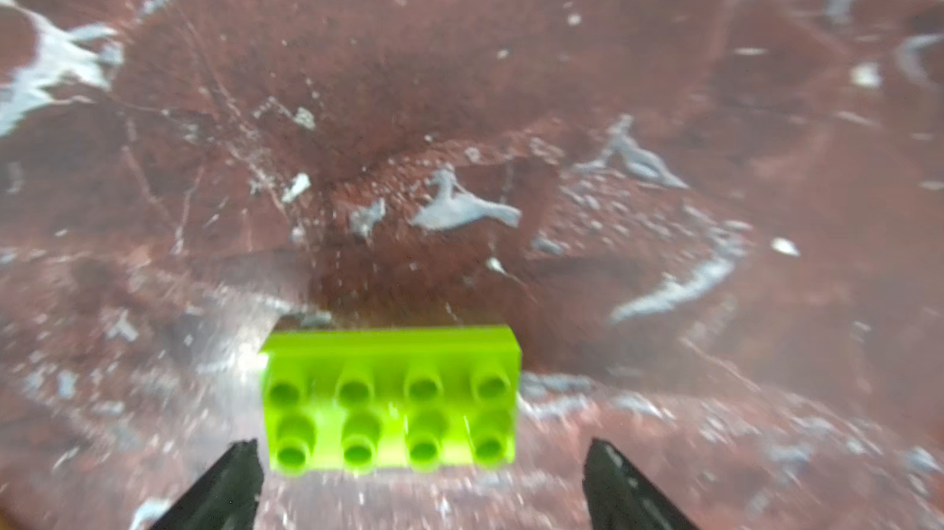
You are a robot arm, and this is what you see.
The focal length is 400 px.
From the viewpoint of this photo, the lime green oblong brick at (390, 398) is 10 cm away.
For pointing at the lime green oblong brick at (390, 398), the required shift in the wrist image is up.
